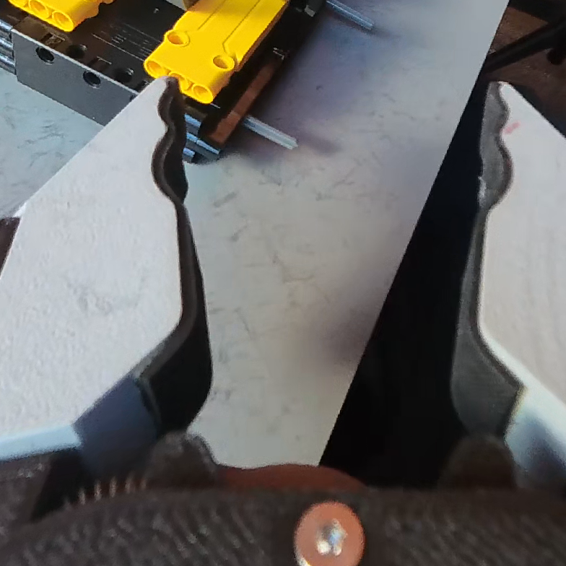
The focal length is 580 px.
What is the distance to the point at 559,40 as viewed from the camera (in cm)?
106.0

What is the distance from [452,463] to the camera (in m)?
0.06

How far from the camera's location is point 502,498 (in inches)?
2.28

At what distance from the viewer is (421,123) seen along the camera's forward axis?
21.8cm

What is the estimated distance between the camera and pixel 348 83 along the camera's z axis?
22.2cm

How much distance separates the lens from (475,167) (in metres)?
0.24
